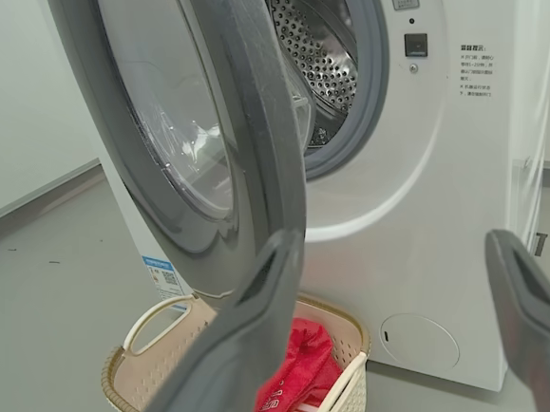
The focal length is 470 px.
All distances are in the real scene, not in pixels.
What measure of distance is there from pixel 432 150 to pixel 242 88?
223 mm

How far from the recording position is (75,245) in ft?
3.71

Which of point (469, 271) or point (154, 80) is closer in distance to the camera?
point (469, 271)

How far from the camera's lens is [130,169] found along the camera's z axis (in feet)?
1.93

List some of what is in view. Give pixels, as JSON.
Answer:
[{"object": "grey rubber ring", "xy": [377, 58]}]

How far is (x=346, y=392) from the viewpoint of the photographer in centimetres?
44.5

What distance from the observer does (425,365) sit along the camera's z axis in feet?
1.72

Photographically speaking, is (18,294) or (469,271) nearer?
(469,271)

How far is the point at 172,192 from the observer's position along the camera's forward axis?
0.55 metres

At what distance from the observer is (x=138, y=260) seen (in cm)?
102.4

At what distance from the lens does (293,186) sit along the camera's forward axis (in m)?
0.26

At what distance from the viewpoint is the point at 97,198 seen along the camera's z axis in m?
1.35

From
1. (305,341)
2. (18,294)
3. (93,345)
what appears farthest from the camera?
(18,294)

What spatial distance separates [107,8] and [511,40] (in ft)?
1.36

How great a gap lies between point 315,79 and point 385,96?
0.08m

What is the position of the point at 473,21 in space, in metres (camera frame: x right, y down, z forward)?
(0.147, -0.140, 0.336)

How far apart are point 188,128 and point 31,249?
76.5cm

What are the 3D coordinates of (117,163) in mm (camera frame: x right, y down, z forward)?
(-182, -48, 601)
